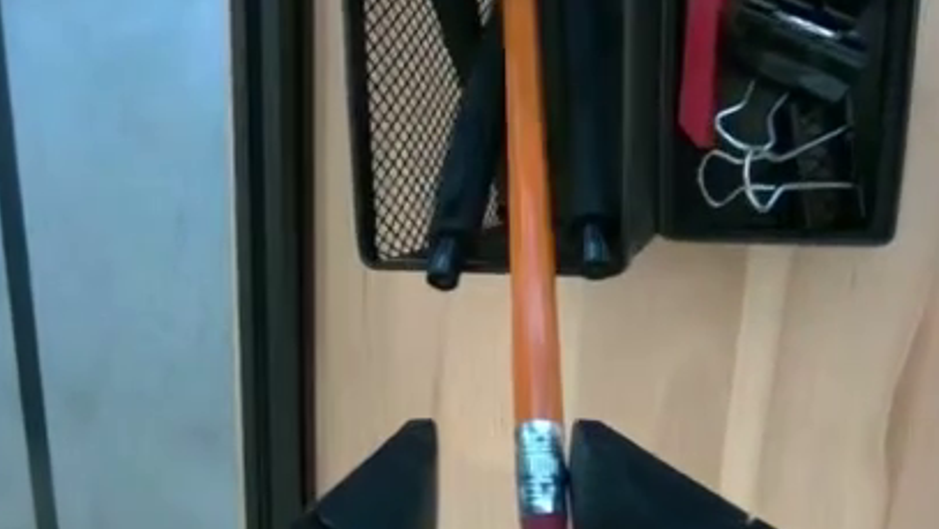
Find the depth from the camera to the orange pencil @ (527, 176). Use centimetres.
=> 11.8
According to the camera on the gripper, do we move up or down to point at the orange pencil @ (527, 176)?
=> up
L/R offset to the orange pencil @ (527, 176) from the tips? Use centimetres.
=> right by 0.4
